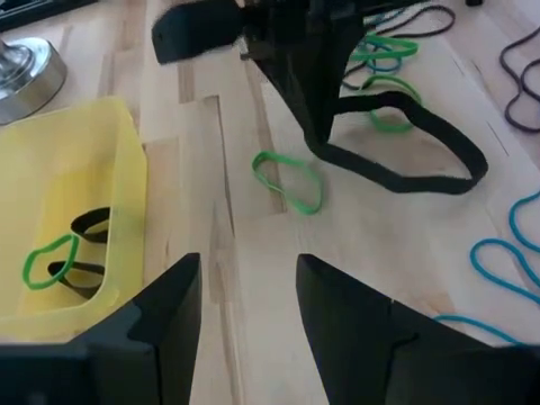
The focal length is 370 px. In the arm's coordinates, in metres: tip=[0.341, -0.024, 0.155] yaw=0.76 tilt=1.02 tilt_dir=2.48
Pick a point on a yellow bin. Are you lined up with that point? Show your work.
Yellow bin: at (46, 259)
Where the gripper would land if lowered vertically: (289, 379)
Offset right in the image ≈ -0.199 m
Offset up in the image ≈ 0.106 m
Image right, in the arm's axes = (cos(yaw), sin(yaw)) = (cos(0.76), sin(0.76)) = (0.725, 0.689)
Image up, in the arm's axes = (-sin(yaw), cos(yaw)) = (-0.689, 0.725)
Move = offset right × image right + offset up × image up = -0.199 × (0.725, 0.689) + 0.106 × (-0.689, 0.725) = (-0.217, -0.060) m
New position = tip + move = (0.341, -0.024) + (-0.217, -0.060) = (0.124, -0.084) m
Length of the move = √((-0.217)² + (-0.060)²) = 0.225 m
Lined up (within 0.02 m)? 0.225 ≥ 0.02, so no
